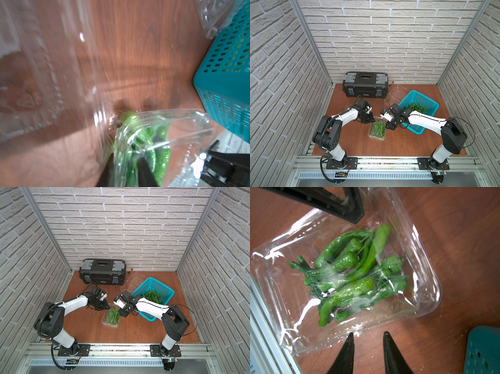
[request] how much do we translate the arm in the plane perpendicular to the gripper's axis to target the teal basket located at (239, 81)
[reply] 15.4 cm to the right; 3.9 cm up
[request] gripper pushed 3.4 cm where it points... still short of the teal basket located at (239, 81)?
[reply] Yes
